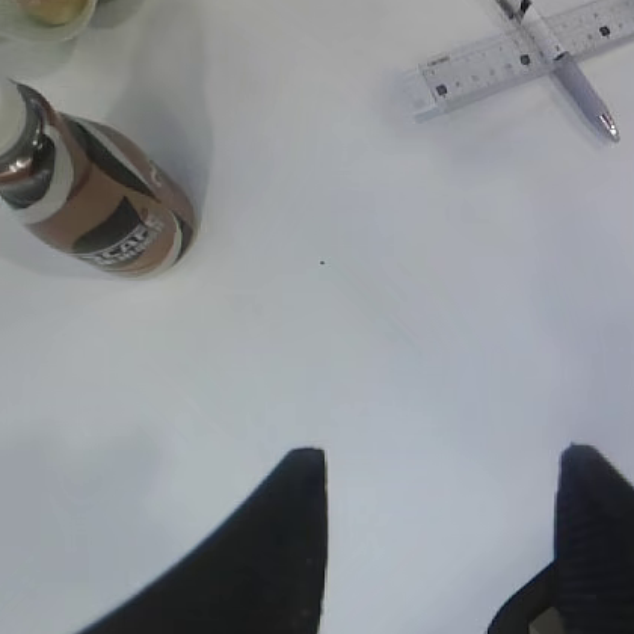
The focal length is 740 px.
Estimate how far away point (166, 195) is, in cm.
34.9
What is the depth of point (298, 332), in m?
0.387
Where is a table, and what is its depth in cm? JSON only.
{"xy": [443, 314], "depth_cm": 39.0}
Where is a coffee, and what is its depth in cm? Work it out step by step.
Position in the image: (88, 193)
Edges: (27, 228), (83, 118)
Apparent span = sqrt((83 - 27)^2 + (228 - 118)^2) = 123 px
Actual span: about 4.9 cm
Distance = focal length * actual span / apparent span = 740 * 4.9 / 123 = 29.5 cm
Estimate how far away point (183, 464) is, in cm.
37.6
